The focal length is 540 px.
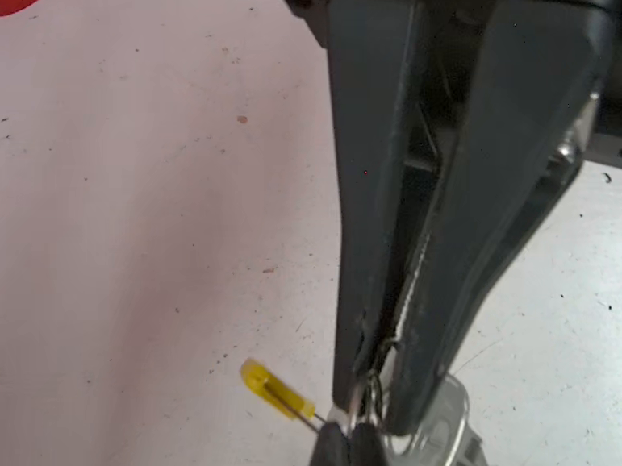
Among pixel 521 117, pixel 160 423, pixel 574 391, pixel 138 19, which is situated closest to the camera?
pixel 521 117

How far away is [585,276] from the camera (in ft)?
1.038

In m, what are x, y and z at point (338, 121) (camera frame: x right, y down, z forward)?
(0.006, -0.021, 0.105)

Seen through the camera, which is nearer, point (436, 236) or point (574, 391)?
point (436, 236)

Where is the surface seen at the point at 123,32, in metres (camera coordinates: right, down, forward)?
(-0.155, -0.157, 0.444)

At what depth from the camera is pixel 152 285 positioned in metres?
0.368

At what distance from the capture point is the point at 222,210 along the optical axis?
375 mm

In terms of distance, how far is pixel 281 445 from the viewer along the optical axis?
32.2 centimetres

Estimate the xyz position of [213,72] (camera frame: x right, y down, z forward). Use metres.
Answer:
(-0.075, -0.118, 0.414)

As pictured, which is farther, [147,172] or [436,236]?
[147,172]

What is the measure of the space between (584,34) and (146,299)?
326mm

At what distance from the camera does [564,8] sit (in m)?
0.084

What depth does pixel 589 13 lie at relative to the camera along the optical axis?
0.083m

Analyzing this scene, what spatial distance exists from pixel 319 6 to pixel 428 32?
0.026 m

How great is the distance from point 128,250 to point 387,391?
301mm

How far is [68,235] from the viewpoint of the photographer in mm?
392

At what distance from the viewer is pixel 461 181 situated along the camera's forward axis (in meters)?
0.096

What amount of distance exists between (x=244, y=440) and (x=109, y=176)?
197 mm

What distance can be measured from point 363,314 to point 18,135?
408 mm

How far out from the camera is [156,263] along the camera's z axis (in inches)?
14.66

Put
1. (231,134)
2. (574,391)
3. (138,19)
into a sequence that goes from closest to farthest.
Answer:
(574,391) < (231,134) < (138,19)

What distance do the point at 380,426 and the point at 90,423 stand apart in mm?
284

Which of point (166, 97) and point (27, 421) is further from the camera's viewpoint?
point (166, 97)
